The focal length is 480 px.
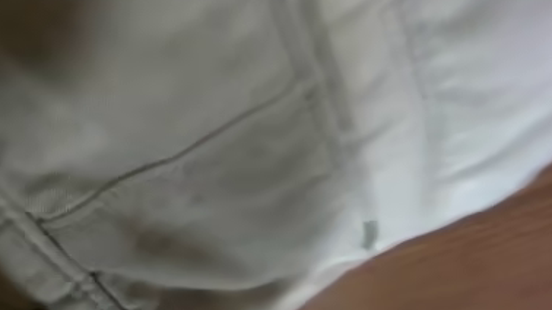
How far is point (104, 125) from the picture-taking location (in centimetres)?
11.6

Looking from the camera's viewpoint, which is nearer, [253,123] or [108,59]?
[108,59]

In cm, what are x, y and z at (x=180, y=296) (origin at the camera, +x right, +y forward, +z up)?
(-3.3, 16.0, -4.9)

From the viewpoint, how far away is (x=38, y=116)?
0.108 metres

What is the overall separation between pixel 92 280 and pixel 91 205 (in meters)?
0.030

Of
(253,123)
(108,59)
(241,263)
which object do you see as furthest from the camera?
(241,263)

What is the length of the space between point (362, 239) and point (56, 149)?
0.387 ft

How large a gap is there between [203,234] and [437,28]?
0.298ft

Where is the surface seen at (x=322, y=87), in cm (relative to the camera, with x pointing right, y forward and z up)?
(1.2, 13.6, 1.9)

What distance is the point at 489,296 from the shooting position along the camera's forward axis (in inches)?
10.50

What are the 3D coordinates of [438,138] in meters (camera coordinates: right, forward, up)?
(0.053, 0.166, 0.005)

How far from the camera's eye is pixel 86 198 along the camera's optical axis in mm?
126

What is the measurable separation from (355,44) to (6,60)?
0.088 metres

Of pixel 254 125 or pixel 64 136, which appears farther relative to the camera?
pixel 254 125

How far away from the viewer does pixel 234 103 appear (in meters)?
0.127

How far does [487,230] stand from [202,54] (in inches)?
6.41

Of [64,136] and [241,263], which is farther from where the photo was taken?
[241,263]

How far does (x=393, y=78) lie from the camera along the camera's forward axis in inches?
5.67

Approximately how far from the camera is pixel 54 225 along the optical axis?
0.416 ft

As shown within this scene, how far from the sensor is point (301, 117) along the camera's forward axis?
0.139m

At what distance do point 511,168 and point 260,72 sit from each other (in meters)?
0.119

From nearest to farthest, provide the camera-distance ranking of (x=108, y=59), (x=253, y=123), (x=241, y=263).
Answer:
(x=108, y=59)
(x=253, y=123)
(x=241, y=263)

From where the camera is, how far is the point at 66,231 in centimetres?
12.9
